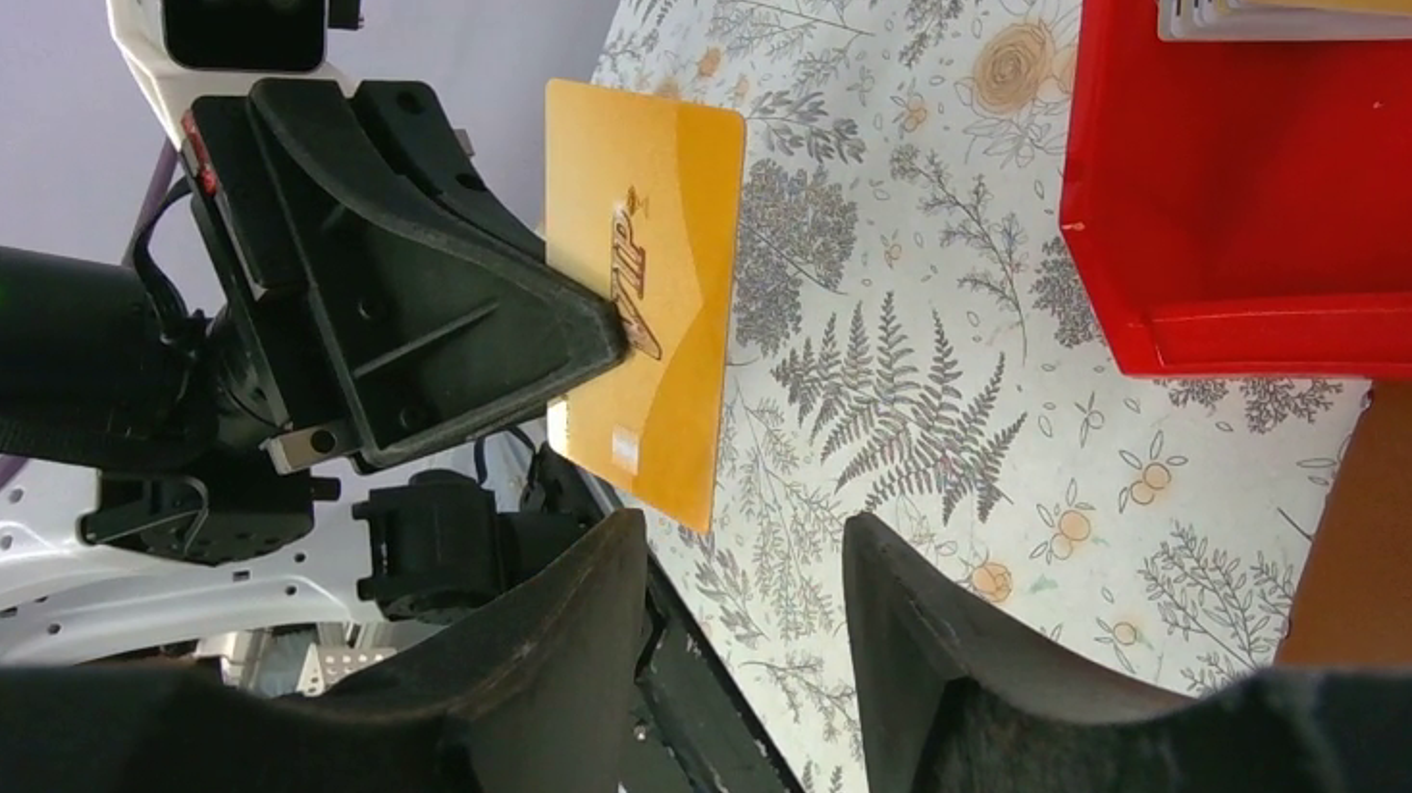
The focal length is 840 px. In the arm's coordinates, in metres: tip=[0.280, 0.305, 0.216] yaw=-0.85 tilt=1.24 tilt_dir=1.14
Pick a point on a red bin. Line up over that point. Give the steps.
Red bin: at (1308, 204)
Spot straight below the gripper: (1215, 543)
Offset right in the picture ~ 0.040 m
Offset up in the picture ~ 0.108 m
Picture right, in the arm's axes = (cos(yaw), sin(yaw)) = (cos(-0.85), sin(-0.85)) = (0.660, -0.751)
Picture up, in the arm's axes = (-sin(yaw), cos(yaw)) = (0.751, 0.660)
Move = offset right * picture right + offset up * picture up = 0.040 * (0.660, -0.751) + 0.108 * (0.751, 0.660) = (0.108, 0.041) m
Goal = tip + move = (0.280, 0.305) + (0.108, 0.041) = (0.388, 0.346) m
Distance to move = sqrt(0.108**2 + 0.041**2) = 0.116 m
Lined up to begin with (within 0.02 m)? 0.116 >= 0.02, so no
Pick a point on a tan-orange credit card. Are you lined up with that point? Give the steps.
Tan-orange credit card: at (648, 291)
Spot straight below the gripper: (1215, 543)
Offset right in the picture ~ -0.018 m
Offset up in the picture ~ 0.046 m
Picture right, in the arm's axes = (cos(yaw), sin(yaw)) = (cos(-0.85), sin(-0.85)) = (0.660, -0.751)
Picture up, in the arm's axes = (-sin(yaw), cos(yaw)) = (0.751, 0.660)
Move = offset right * picture right + offset up * picture up = -0.018 * (0.660, -0.751) + 0.046 * (0.751, 0.660) = (0.023, 0.044) m
Goal = tip + move = (0.280, 0.305) + (0.023, 0.044) = (0.303, 0.349) m
Distance to move = sqrt(0.023**2 + 0.044**2) = 0.050 m
Lined up (within 0.02 m)? 0.050 >= 0.02, so no
